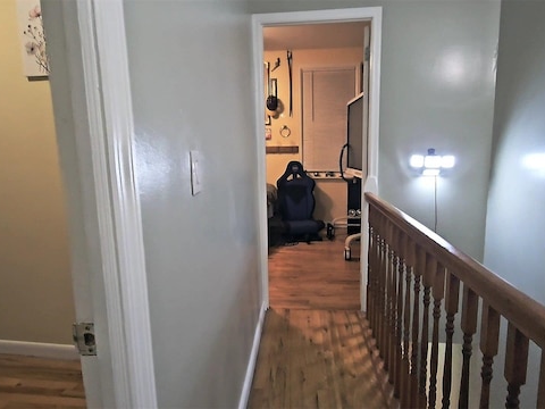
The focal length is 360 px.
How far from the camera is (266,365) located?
2.14 meters

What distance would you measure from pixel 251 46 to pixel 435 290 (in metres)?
2.00

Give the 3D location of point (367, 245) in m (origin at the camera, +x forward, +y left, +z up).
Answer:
(2.65, -0.72, -0.31)

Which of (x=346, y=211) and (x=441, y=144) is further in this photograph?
(x=346, y=211)

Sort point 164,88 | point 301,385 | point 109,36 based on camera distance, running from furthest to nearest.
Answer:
point 301,385, point 164,88, point 109,36

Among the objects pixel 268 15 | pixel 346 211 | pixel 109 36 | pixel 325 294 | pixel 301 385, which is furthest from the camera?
pixel 346 211

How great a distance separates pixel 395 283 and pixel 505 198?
1.33 metres

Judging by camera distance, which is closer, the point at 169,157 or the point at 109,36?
the point at 109,36

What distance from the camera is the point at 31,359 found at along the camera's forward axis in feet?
7.32

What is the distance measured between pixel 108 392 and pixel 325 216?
4.57 m

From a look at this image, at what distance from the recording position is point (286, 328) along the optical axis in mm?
2531

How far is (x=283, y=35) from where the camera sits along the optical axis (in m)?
4.14

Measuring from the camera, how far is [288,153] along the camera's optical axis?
5160 mm

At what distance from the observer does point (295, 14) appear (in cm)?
251

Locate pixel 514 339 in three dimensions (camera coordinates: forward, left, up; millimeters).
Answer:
(757, -539, -299)

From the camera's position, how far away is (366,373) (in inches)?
79.7

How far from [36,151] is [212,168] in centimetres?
131

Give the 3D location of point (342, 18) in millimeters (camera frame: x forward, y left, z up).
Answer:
(2476, -493, 1300)

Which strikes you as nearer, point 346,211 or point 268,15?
point 268,15

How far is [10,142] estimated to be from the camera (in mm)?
2083

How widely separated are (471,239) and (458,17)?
5.26ft

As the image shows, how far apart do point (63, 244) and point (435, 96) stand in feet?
8.53

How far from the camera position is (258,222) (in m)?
2.66
